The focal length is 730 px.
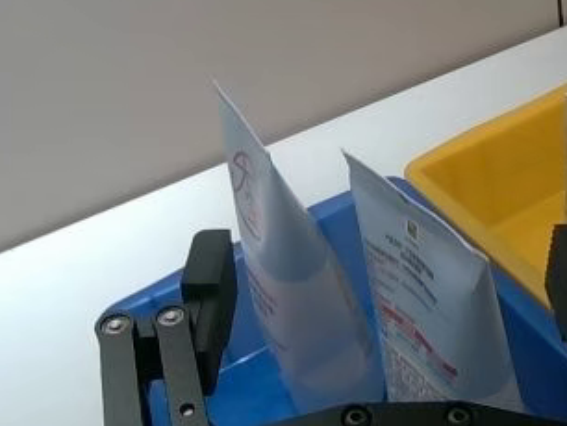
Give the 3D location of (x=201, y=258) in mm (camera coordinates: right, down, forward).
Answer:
(-18, 10, 171)

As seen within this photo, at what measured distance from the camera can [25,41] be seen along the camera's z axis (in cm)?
50.2

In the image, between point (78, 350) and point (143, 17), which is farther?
point (143, 17)

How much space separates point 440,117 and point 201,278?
1.512 ft

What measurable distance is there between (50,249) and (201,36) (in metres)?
0.189

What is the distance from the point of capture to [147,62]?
21.34 inches

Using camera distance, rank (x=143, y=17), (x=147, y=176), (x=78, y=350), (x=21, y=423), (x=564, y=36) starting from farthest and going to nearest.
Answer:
(x=564, y=36)
(x=147, y=176)
(x=143, y=17)
(x=78, y=350)
(x=21, y=423)

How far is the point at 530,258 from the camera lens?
426 millimetres

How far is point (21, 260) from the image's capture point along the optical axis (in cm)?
54.4

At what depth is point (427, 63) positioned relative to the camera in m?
0.631

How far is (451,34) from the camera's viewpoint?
62.2cm

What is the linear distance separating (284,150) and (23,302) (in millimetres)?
222

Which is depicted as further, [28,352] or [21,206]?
[21,206]

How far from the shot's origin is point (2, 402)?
438 millimetres

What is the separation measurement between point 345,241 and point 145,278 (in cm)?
17.4

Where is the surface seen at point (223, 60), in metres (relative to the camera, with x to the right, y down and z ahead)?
(-0.045, -0.118, 0.562)

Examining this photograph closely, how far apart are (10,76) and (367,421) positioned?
1.494 feet

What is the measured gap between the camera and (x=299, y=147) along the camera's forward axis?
59.7 centimetres

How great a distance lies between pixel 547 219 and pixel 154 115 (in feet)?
0.983

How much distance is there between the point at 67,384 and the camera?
44.0 centimetres

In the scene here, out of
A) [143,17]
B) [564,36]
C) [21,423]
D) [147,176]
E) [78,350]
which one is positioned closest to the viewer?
[21,423]

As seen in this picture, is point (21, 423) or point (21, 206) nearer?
point (21, 423)

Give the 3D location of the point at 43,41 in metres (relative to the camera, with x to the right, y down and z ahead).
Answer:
(-0.161, -0.117, 0.507)
